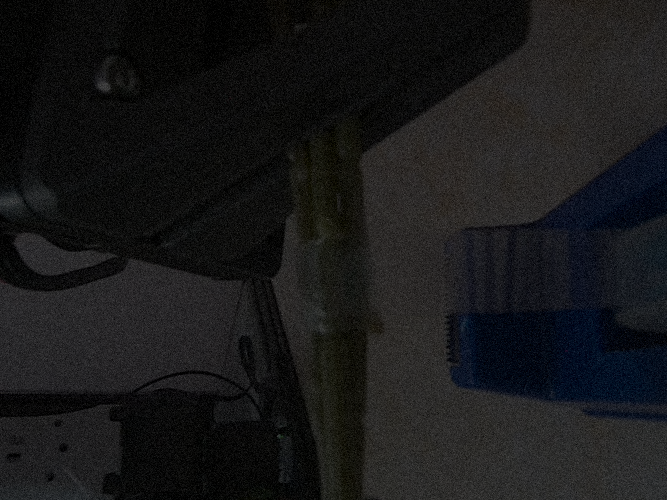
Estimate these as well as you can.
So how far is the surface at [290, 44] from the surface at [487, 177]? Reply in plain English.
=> That's roughly 20.0 cm.
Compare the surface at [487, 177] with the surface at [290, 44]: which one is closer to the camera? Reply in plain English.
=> The nearer one is the surface at [290, 44].
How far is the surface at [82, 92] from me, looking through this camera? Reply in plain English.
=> Roughly 8.7 cm.
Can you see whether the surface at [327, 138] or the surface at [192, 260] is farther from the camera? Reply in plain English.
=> That would be the surface at [192, 260].
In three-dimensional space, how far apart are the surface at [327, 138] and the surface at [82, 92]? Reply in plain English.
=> 4.1 cm
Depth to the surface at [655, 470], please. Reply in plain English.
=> Roughly 16.5 cm.
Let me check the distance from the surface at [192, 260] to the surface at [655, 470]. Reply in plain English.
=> roughly 15.4 cm
